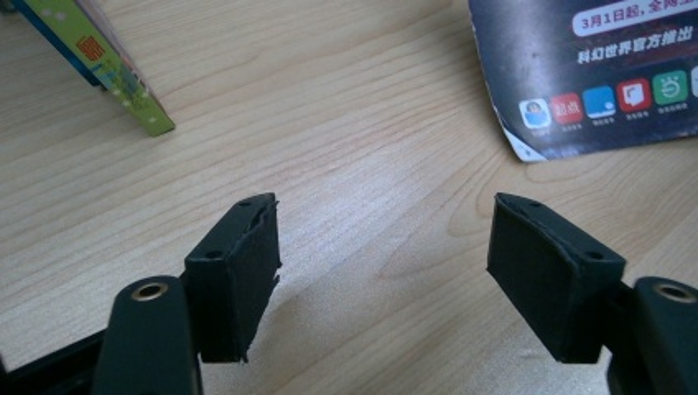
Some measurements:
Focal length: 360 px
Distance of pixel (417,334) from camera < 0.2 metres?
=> Yes
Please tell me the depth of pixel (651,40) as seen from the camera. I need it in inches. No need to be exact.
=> It's 6 inches away.
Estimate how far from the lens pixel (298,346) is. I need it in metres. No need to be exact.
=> Around 0.11 metres.
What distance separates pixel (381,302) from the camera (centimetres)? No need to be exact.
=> Roughly 11 centimetres from the viewpoint.
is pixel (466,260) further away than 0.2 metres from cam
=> No
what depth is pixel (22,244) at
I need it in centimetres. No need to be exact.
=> About 12 centimetres from the camera.
